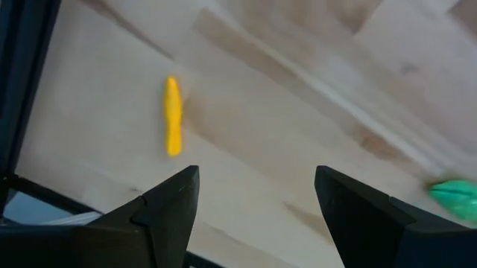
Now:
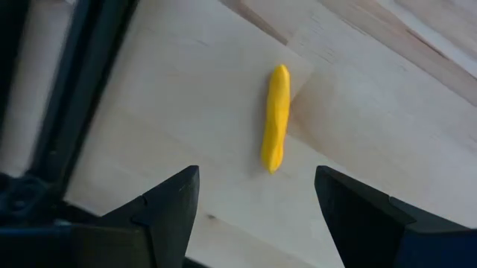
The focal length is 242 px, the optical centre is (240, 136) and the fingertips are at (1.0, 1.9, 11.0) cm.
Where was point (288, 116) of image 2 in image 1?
[182, 115]
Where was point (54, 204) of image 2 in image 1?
[5, 176]
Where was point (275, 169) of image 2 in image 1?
[176, 153]
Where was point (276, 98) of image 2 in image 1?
[171, 101]
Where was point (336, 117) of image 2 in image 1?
[220, 116]
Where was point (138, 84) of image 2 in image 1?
[63, 86]
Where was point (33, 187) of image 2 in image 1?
out of view
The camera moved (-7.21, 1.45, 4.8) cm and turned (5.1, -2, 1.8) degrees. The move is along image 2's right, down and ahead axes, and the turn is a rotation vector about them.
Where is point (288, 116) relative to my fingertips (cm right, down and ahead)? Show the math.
In image 1: (182, 115)
Lens distortion: small
Without the rotation = (182, 115) rotated by (-5.1, 2, -1.8) degrees = (191, 138)
Shift in x = 191 − 288 = -97 px
Pixels from centre = 191 − 240 = -49 px
Depth = (focal length × move right − pixels from centre × move ahead) ÷ shift = (242 × (-7.21) − (-49) × 4.8) ÷ (-97) = (-1744.82 − (-235.2)) ÷ (-97) = -1509.62 ÷ (-97) = 15.6 cm
Right of the camera = (x − centre x) × depth ÷ focal length = (288 − 240) × 15.6 ÷ 242 = 3.1 cm
Down from the camera = (y − centre y) × depth ÷ focal length = (116 − 136) × 15.6 ÷ 242 = -1.3 cm
From the fingertips = (right, down, depth) − fingertips = (3.1, -1.3, 15.6) − (1.0, 1.9, 11.0) = (2.1, -3.2, 4.6) cm
Would the fingertips close on that exact spot? no
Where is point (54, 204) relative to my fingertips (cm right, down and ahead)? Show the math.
In image 1: (5, 176)
Lens distortion: small
Without the rotation = (5, 176) rotated by (-5.1, 2, -1.8) degrees = (18, 204)
Shift in x = 18 − 54 = -36 px
Pixels from centre = 18 − 240 = -222 px
Depth = (focal length × move right − pixels from centre × move ahead) ÷ shift = (242 × (-7.21) − (-222) × 4.8) ÷ (-36) = (-1744.82 − (-1065.6)) ÷ (-36) = -679.22 ÷ (-36) = 18.9 cm
Right of the camera ≈ -14.7 cm
Down from the camera ≈ 5.4 cm
From the fingertips = (right, down, depth) − fingertips = (-14.7, 5.4, 18.9) − (1.0, 1.9, 11.0) = (-15.7, 3.5, 7.9) cm
Would the fingertips close on that exact spot? no
